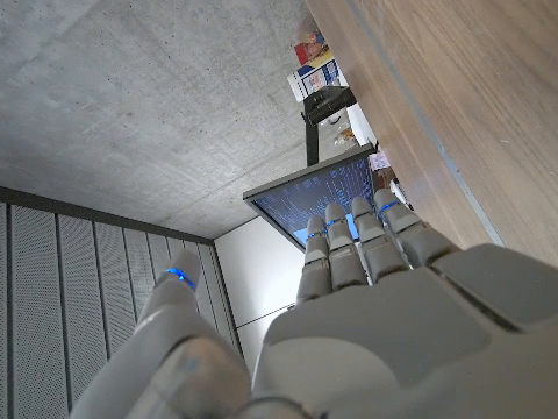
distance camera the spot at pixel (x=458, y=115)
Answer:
about 24.7 cm
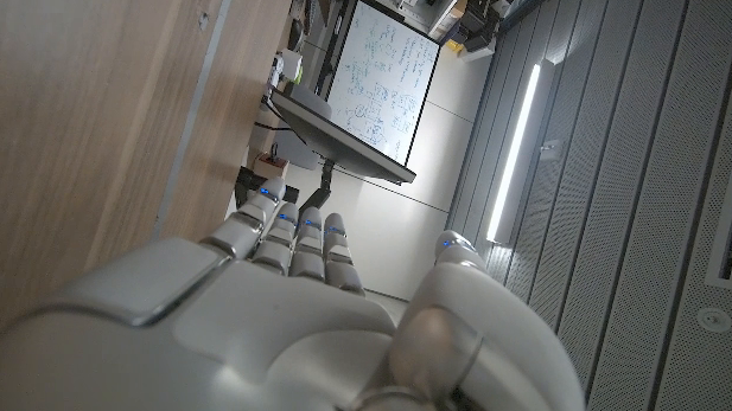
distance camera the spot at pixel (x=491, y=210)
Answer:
about 200.6 cm
